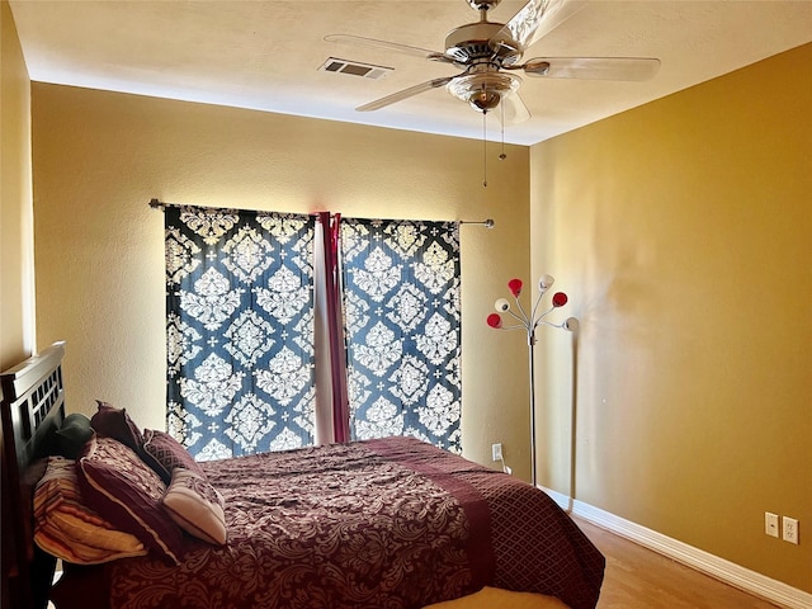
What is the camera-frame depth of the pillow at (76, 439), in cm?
236.5
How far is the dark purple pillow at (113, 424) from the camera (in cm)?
251.8
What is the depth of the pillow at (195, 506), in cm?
212.7
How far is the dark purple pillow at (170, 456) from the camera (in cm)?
258.8
